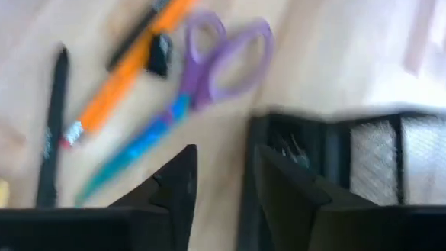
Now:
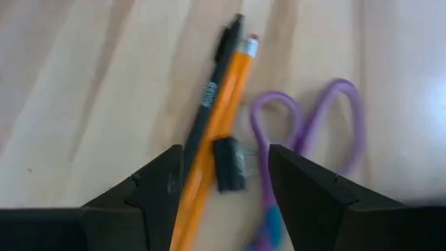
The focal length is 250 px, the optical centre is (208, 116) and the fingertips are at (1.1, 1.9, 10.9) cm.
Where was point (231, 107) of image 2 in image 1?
[175, 17]
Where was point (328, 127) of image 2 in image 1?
[243, 54]
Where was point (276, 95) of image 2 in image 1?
[213, 19]
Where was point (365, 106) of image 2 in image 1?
[276, 48]
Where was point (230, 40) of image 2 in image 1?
out of view
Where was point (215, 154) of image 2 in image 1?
[151, 50]
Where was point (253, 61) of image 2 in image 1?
out of view
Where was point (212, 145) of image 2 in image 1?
[151, 40]
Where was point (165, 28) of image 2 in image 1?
out of view
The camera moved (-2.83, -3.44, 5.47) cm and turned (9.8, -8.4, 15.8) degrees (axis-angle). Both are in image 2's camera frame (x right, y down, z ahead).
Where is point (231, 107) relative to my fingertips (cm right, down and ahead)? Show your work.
Match in image 1: (175, 17)
Lens distortion: small
Corrected for the turn = (175, 17) rotated by (-9.8, 8.4, -15.8) degrees = (194, 71)
Shift in x = 194 - 231 = -37 px
Pixels from centre = 194 - 208 = -14 px
Depth = (focal length * move right - pixels from centre * move ahead) / shift = (250 * (-2.83) - (-14) * 5.47) / (-37) = (-707.5 - (-76.58)) / (-37) = -630.92 / (-37) = 17.1 cm
Right of the camera = (x - centre x) * depth / focal length = (231 - 208) * 17.1 / 250 = 1.6 cm
Down from the camera = (y - centre y) * depth / focal length = (107 - 116) * 17.1 / 250 = -0.6 cm
From the fingertips = (right, down, depth) - fingertips = (1.6, -0.6, 17.1) - (1.1, 1.9, 10.9) = (0.5, -2.5, 6.2) cm
Between the fingers? no
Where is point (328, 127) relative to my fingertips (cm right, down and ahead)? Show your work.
Match in image 1: (243, 54)
Lens distortion: small
Corrected for the turn = (243, 54) rotated by (-9.8, 8.4, -15.8) degrees = (267, 84)
Shift in x = 267 - 328 = -61 px
Pixels from centre = 267 - 208 = 59 px
Depth = (focal length * move right - pixels from centre * move ahead) / shift = (250 * (-2.83) - 59 * 5.47) / (-61) = (-707.5 - 322.73) / (-61) = -1030.23 / (-61) = 16.9 cm
Right of the camera = (x - centre x) * depth / focal length = (328 - 208) * 16.9 / 250 = 8.1 cm
Down from the camera = (y - centre y) * depth / focal length = (127 - 116) * 16.9 / 250 = 0.7 cm
From the fingertips = (right, down, depth) - fingertips = (8.1, 0.7, 16.9) - (1.1, 1.9, 10.9) = (7.0, -1.2, 6.0) cm
Between the fingers? no
